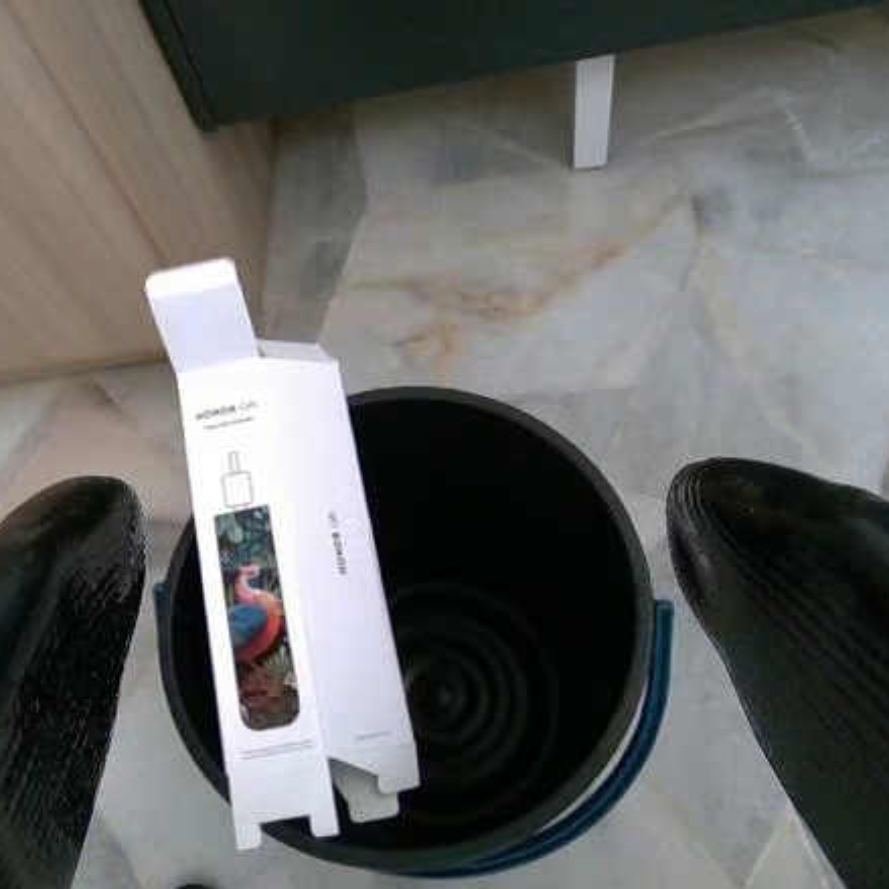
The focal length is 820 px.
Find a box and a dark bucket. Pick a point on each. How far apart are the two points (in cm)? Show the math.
Box: at (298, 618), depth: about 48.6 cm
Dark bucket: at (531, 636), depth: about 72.3 cm
Difference across the image: about 20.7 cm
Depth difference = 72.3 - 48.6 = 23.7 cm
Straight-line distance = sqrt(difference across the image^2 + depth difference^2) = sqrt(20.7^2 + 23.7^2) = 31.5 cm
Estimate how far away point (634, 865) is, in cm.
64.6
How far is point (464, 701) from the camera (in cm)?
71.9
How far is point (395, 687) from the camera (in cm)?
48.9
